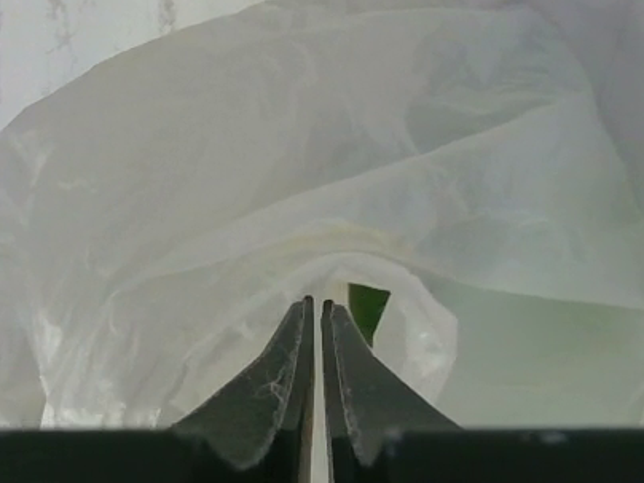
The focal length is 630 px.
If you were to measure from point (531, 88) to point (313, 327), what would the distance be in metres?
0.233

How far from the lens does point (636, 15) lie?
28.3cm

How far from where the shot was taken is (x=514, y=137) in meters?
0.311

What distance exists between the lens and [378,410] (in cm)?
8.5

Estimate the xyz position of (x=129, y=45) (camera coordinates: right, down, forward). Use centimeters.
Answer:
(-15.7, -16.0, 50.5)

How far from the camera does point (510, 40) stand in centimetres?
31.6

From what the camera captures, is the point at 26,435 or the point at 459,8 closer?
the point at 26,435

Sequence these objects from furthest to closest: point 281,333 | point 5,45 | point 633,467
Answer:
point 5,45 → point 281,333 → point 633,467

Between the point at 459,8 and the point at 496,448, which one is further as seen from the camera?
the point at 459,8

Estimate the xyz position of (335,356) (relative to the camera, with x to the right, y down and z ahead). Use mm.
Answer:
(2, 20, 110)

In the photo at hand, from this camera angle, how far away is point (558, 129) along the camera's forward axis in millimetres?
307

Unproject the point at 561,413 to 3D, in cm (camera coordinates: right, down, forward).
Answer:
(12.9, 9.2, 33.4)

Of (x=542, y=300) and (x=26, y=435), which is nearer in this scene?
(x=26, y=435)

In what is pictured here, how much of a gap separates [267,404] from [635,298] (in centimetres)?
26.8

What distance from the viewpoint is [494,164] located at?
0.312 metres

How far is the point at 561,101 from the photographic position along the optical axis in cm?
30.7

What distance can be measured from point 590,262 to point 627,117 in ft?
0.235

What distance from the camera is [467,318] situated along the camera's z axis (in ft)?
1.121

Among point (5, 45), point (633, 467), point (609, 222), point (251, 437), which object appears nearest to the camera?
point (633, 467)

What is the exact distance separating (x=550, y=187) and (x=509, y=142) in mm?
30

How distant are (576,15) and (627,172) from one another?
3.17 inches

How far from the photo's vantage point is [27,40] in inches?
23.48

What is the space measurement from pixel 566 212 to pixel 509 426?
12.3 centimetres
